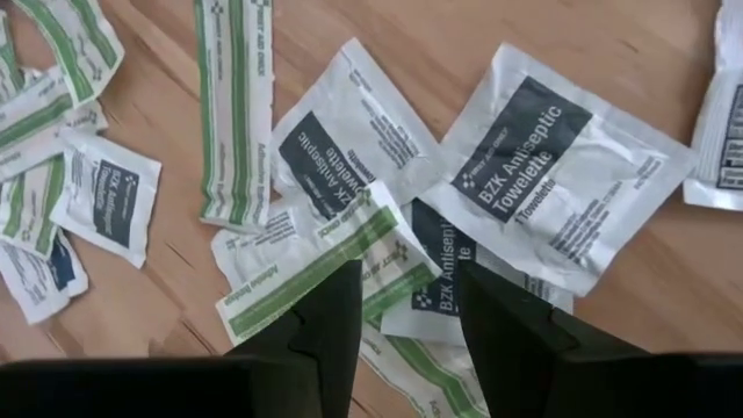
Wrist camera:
Input: If I crop the image to keep only what lies left of the gripper, will the green-and-white strip packet at pixel (233, 21) still be in the crop?
Output: Yes
Input: Hauling the green-striped strip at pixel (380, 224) over to the green-and-white strip packet at pixel (233, 21), which side of the green-striped strip is the trailing side, right or left?
Output: Right
Input: Which thirds line would the white antiseptic towelette packet at pixel (713, 186) have to cross the centre of the frame to reach: right or left?
Output: Left
Input: If someone pokes the right side of the white antiseptic towelette packet at pixel (713, 186) from the camera's perspective, does it slide closer or farther with respect to the green-striped strip?
Output: Closer
